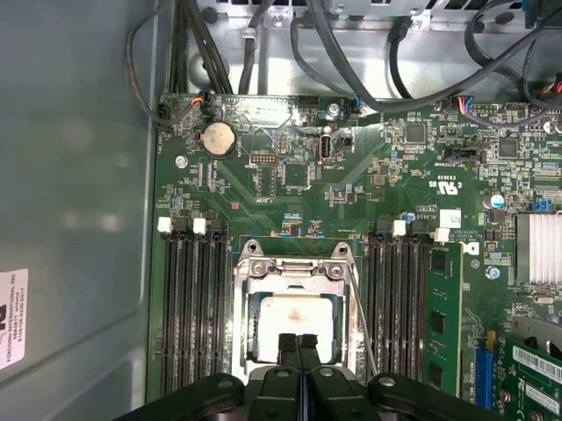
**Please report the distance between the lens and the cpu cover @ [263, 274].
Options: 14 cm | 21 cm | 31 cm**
21 cm

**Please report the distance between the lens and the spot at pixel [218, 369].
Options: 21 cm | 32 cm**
21 cm

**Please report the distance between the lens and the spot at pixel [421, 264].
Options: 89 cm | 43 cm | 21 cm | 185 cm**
21 cm

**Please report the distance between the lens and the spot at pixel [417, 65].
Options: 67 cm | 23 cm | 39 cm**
23 cm

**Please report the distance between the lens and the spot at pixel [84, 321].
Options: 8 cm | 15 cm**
15 cm

